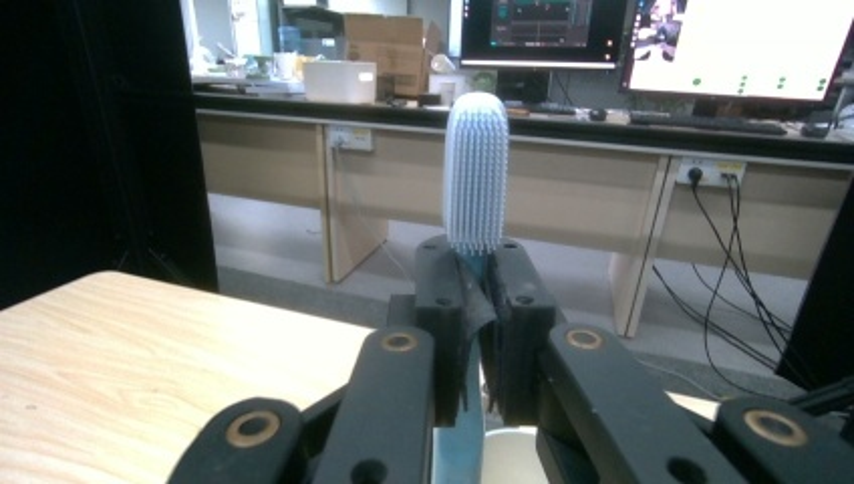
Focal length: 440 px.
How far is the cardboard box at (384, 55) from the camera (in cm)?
187.8
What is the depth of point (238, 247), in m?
2.196
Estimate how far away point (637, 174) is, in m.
1.331
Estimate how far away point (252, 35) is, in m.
4.436
